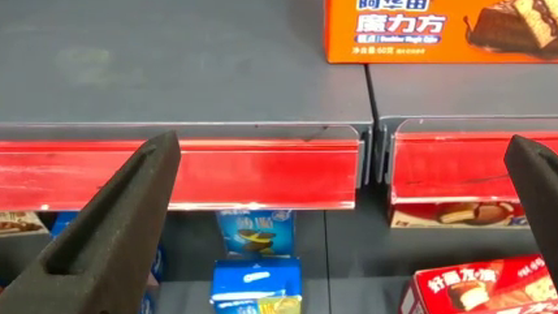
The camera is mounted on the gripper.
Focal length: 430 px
Let me know the depth of the red price rail at column 265, row 167. I need it in centimetres.
Close to 22.5 cm.
What is the depth value of pixel column 163, row 74? I need it in centimetres.
Somewhere near 25.0 cm.
Depth estimate for pixel column 451, row 25, please. I need it in centimetres.
About 22.7 cm.
